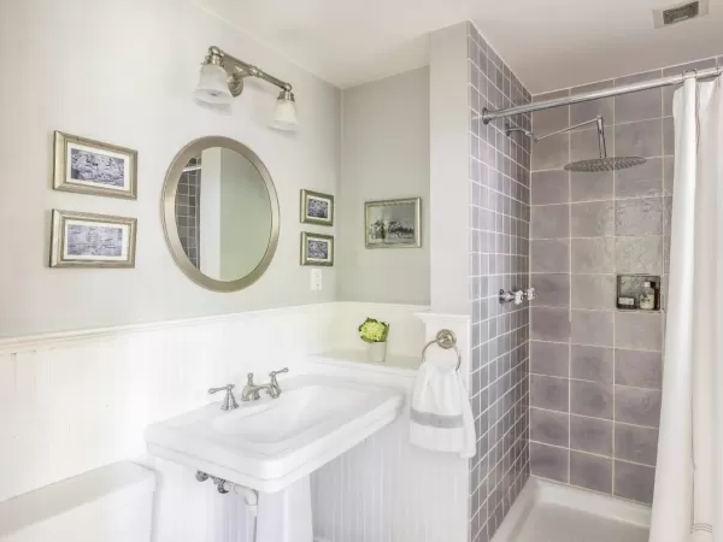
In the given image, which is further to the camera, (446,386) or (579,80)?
(579,80)

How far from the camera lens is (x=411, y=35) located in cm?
174

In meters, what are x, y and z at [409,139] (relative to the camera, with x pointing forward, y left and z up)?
(2.05, -0.25, 0.69)

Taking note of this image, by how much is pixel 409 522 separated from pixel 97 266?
1.57m

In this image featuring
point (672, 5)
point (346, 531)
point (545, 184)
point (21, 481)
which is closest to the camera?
point (21, 481)

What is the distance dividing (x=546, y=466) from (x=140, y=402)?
2181 millimetres

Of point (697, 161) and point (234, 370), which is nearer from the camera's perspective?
point (697, 161)

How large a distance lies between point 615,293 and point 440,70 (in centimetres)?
151

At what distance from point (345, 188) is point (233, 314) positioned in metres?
0.97

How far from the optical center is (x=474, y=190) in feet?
5.34

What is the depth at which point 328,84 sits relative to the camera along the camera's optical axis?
7.30 feet

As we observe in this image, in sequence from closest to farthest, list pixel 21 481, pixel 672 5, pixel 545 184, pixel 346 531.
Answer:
pixel 21 481 < pixel 672 5 < pixel 346 531 < pixel 545 184

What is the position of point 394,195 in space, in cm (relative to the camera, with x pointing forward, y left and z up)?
(209, -18, 40)

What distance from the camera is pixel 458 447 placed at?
1482mm

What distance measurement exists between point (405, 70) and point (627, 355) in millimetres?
1944

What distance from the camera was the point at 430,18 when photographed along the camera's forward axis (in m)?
1.61

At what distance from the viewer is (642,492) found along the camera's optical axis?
79.0 inches

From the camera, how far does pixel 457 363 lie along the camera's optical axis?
1.58m

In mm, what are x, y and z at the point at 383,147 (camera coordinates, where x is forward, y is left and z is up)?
(2135, -128, 666)

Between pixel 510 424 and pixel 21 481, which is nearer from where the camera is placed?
pixel 21 481

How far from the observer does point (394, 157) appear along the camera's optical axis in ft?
6.87

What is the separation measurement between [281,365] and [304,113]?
1.27 metres

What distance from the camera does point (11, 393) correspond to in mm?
1171
